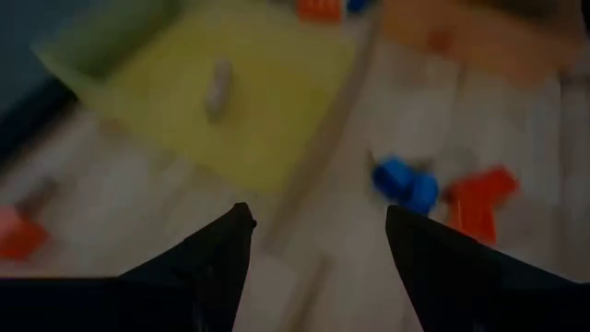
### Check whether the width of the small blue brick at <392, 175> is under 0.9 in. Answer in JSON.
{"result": false}

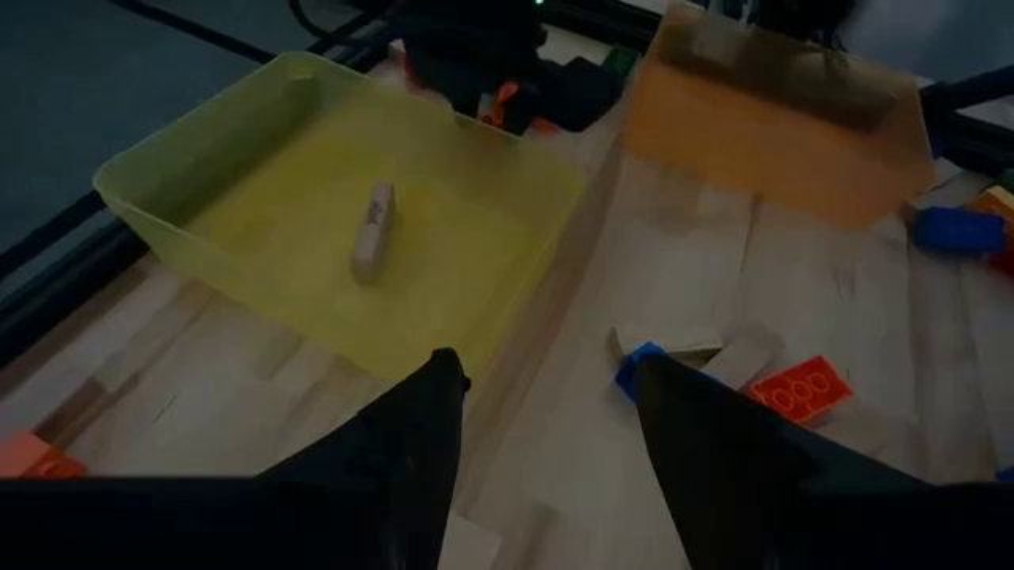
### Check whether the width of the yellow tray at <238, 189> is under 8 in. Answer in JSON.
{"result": false}

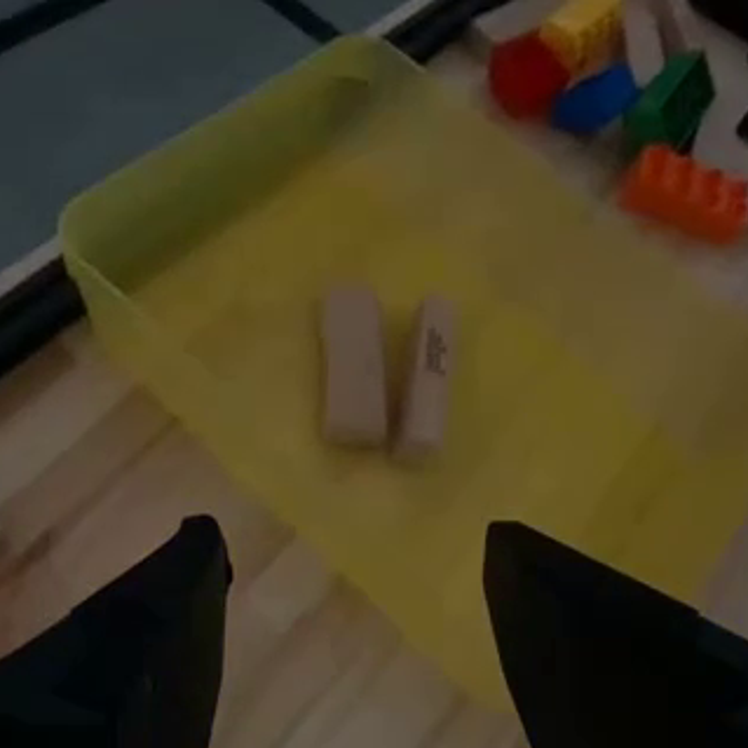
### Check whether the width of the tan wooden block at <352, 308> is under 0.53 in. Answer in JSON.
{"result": false}

